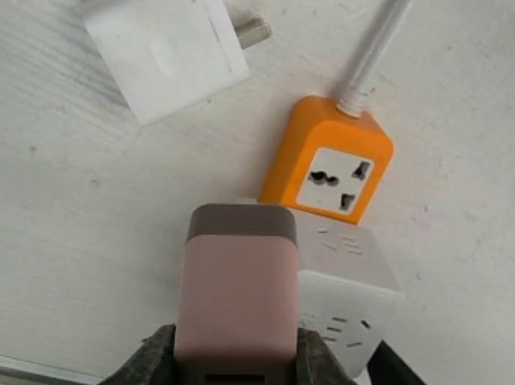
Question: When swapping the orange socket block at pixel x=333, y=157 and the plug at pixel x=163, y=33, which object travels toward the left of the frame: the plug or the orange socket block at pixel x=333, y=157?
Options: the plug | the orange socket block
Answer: the orange socket block

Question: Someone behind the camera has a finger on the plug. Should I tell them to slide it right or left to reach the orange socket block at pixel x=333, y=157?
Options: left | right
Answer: right

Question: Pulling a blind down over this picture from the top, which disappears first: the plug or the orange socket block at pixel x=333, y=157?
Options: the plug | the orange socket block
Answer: the plug

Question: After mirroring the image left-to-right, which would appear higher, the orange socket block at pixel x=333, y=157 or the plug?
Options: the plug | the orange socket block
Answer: the plug

